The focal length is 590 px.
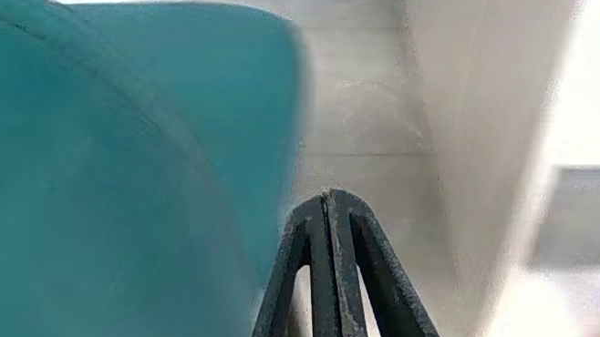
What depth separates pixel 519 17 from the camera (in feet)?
2.21

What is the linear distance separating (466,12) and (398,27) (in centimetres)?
88.5

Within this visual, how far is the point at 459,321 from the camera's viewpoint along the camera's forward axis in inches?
38.88

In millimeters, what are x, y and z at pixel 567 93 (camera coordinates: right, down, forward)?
(241, -66, 550)

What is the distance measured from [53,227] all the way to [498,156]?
66.2 centimetres

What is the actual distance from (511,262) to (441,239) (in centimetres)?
44.8

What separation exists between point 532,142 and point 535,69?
0.07 metres

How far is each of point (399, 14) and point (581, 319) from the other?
49.22 inches

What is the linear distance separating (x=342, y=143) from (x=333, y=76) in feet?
0.96

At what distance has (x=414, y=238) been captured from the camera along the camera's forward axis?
45.19 inches

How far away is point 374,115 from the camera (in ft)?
4.84

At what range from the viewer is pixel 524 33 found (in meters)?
0.66

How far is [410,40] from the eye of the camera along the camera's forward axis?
1.75 m

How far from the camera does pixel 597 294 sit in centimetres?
87.3

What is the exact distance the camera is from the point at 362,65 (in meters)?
1.66

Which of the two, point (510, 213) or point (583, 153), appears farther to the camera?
point (510, 213)

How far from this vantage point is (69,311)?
0.21 m

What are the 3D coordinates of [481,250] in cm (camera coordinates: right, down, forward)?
(25.4, 11.8, 82.9)

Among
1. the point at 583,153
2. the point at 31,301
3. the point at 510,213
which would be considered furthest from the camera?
the point at 510,213

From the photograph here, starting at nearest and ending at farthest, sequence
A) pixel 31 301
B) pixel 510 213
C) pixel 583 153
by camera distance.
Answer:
pixel 31 301
pixel 583 153
pixel 510 213

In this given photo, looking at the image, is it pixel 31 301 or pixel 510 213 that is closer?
pixel 31 301

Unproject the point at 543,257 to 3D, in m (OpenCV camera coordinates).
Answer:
(0.384, 0.142, 0.935)
